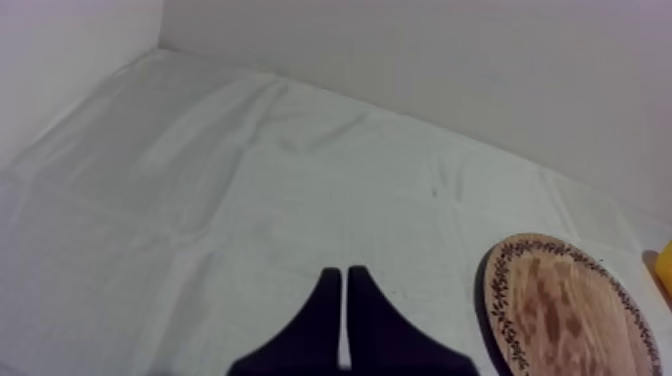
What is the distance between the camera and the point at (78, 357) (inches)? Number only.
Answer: 8.8
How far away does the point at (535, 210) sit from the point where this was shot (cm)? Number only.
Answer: 56.3
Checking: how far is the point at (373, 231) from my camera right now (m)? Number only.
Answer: 0.423
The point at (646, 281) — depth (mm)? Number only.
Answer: 504
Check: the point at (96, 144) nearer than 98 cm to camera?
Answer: yep
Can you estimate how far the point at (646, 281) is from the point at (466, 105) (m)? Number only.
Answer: 0.469
